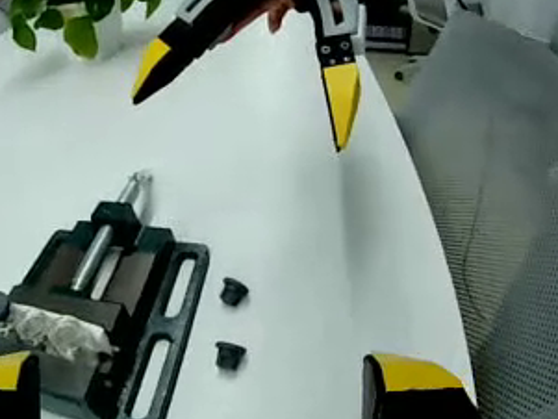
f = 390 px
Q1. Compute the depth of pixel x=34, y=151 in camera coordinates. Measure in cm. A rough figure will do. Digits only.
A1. 41

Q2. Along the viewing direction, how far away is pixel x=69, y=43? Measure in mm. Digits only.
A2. 598

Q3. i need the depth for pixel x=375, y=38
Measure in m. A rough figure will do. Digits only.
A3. 2.81

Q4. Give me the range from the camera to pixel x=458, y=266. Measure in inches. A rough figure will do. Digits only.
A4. 12

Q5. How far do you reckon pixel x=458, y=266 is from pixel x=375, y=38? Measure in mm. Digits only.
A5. 2933

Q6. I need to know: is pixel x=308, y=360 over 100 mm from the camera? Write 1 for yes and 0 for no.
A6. 1

